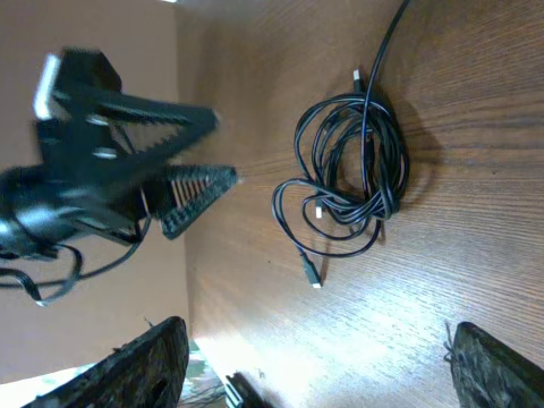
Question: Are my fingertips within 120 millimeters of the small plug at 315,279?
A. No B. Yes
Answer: A

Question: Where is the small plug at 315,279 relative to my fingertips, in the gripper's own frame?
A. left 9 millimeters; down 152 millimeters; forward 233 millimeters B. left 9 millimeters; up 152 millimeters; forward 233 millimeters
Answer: A

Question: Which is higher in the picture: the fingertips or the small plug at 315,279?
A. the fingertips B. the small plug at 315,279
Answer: B

